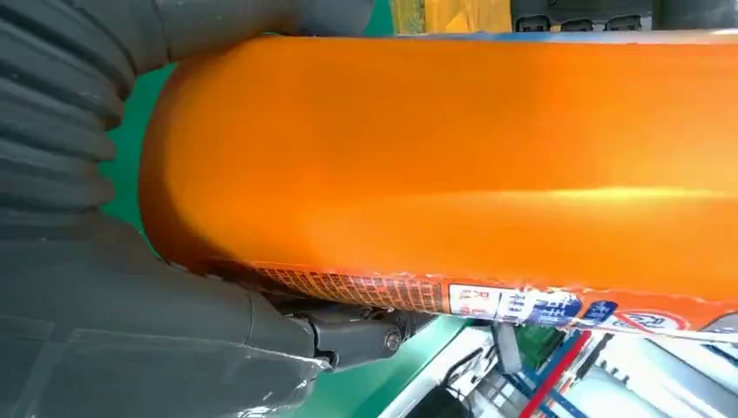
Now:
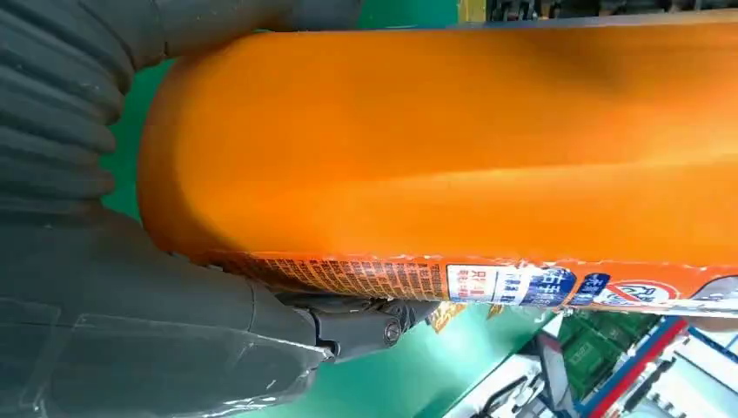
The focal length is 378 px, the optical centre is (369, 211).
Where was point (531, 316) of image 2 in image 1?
hidden
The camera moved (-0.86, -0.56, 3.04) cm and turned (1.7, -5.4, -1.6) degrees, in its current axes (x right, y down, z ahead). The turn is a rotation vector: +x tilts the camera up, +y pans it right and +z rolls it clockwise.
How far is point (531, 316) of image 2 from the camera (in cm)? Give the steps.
Match in image 1: hidden, so can't triangulate
Depth ≈ 69.9 cm
